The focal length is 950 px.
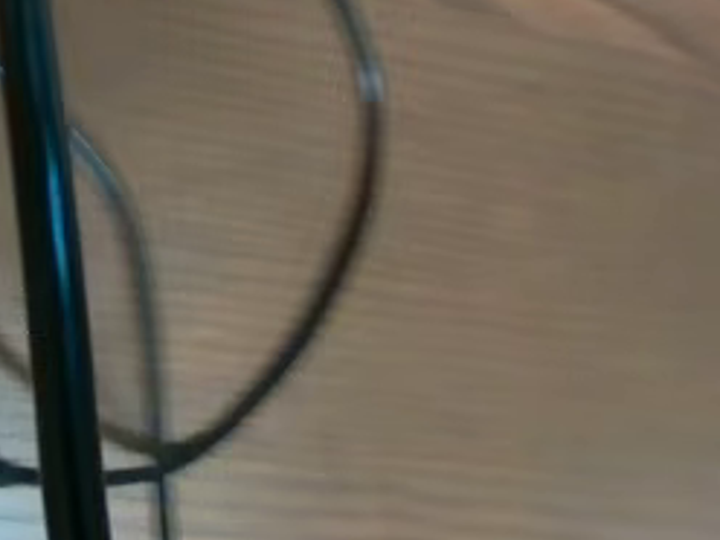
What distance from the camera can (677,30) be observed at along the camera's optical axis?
1.059ft

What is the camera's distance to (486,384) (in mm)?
298

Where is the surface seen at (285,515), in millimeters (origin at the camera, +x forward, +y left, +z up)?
(267, 21, -70)

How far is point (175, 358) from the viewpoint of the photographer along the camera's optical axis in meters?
0.25

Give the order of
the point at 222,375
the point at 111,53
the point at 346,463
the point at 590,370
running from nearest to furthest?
1. the point at 111,53
2. the point at 222,375
3. the point at 346,463
4. the point at 590,370

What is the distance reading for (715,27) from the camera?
0.33 meters

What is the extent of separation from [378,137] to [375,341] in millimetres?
57

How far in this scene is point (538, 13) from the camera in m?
0.30

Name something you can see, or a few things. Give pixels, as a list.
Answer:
- black cable [155,358]

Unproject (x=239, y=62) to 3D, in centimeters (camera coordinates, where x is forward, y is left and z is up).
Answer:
(25.1, 3.2, 5.4)

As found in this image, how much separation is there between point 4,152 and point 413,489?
15.4 centimetres

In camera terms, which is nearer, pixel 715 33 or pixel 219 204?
pixel 219 204

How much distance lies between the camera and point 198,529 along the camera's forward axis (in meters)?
0.25

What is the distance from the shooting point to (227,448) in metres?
0.26

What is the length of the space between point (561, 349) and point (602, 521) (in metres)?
0.06

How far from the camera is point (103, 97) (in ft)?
0.76

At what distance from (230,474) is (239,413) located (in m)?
0.02

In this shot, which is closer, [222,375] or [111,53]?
[111,53]
